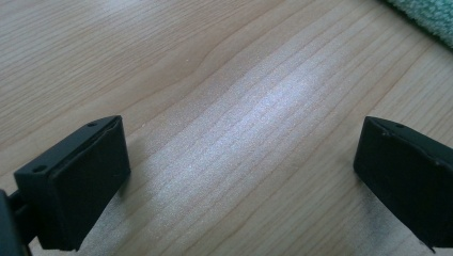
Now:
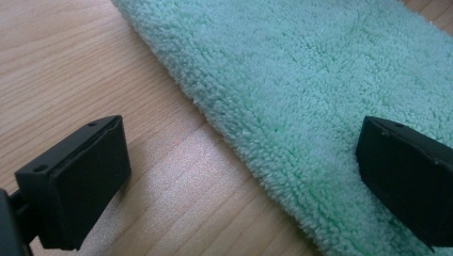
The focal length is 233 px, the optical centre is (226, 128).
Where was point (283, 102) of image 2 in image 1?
out of view
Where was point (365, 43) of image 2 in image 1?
out of view
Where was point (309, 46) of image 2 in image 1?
out of view
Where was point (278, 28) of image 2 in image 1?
out of view
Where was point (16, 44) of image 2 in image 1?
out of view
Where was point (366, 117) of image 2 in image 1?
on the gripper
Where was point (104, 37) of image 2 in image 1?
out of view
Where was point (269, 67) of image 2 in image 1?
out of view
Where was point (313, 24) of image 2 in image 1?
out of view
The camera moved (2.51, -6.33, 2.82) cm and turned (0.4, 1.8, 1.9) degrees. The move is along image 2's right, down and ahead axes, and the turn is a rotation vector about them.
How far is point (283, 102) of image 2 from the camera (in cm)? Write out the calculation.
Match in image 1: out of view, so can't triangulate
Depth by eye: about 9.1 cm
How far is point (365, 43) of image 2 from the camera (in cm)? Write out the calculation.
Match in image 1: out of view, so can't triangulate
Depth by eye: about 10.9 cm
